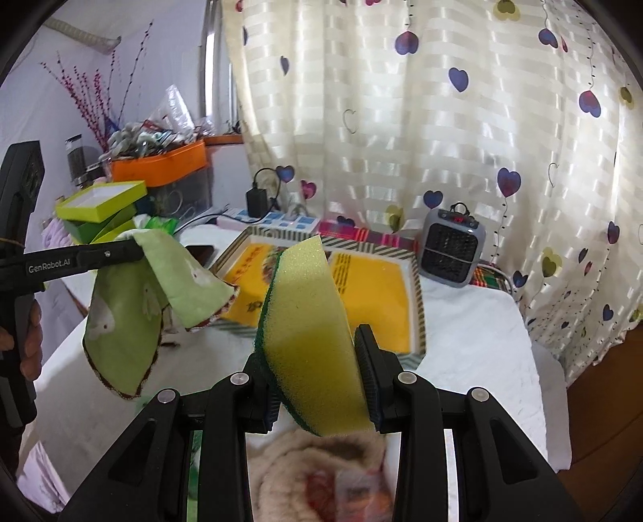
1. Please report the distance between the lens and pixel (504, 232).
0.46 m
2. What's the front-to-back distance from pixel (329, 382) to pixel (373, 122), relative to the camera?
0.37 m
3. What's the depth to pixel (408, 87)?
0.38 m
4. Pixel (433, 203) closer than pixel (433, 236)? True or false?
false
